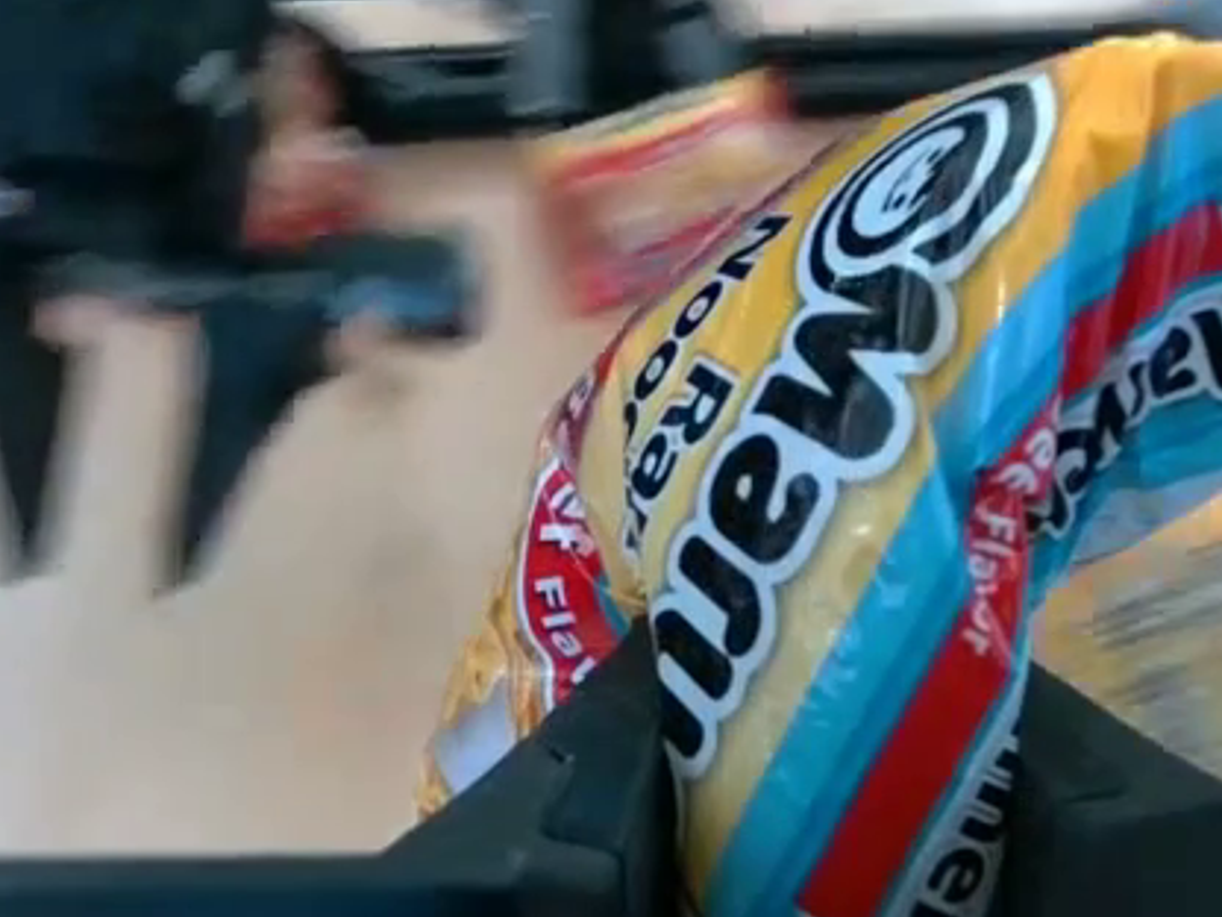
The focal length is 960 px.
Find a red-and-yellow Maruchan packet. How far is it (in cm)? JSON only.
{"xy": [653, 171], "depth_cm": 42.8}
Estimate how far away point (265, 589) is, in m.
0.325
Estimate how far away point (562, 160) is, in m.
0.436
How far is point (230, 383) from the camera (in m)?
0.236
